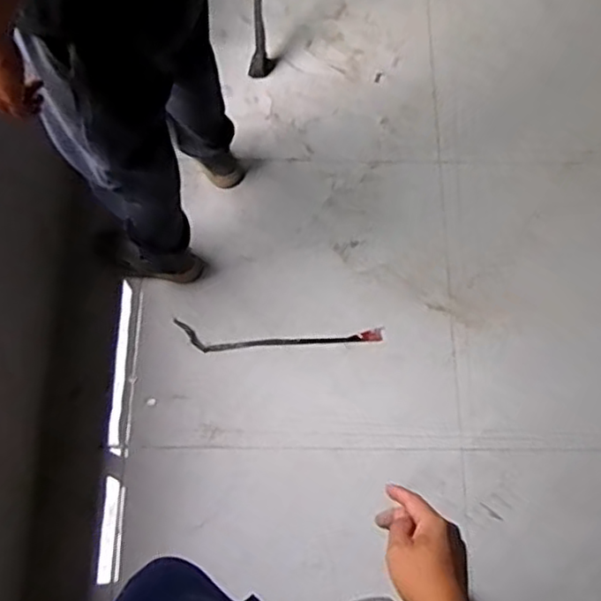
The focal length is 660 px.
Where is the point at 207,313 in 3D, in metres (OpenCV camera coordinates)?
(-0.238, 0.036, 1.702)

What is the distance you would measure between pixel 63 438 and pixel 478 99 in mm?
1449

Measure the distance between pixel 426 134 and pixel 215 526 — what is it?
119.3 centimetres

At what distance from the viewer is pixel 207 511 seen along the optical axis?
150.7 cm

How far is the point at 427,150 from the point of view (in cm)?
186.2

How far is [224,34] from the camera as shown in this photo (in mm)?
2007

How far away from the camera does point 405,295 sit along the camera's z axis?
5.562 feet

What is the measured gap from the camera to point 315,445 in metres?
1.584

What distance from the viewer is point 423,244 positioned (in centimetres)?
174.9

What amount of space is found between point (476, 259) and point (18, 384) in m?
1.153

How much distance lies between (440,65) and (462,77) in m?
0.074

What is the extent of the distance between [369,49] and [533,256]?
30.87 inches

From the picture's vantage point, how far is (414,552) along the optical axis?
2.022 feet

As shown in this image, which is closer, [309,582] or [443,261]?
[309,582]

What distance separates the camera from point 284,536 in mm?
1492

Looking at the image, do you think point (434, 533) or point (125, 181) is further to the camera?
point (125, 181)

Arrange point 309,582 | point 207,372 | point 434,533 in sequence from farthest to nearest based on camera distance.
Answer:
point 207,372 → point 309,582 → point 434,533

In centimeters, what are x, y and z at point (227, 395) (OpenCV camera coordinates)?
(-18.1, 23.8, 162.7)

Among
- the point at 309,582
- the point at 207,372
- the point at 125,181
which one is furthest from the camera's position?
the point at 207,372

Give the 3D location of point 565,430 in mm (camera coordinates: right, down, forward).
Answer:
(654, 322, 1614)

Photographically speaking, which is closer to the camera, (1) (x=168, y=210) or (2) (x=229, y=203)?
(1) (x=168, y=210)

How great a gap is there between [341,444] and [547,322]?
0.613 metres

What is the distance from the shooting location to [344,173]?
6.043ft
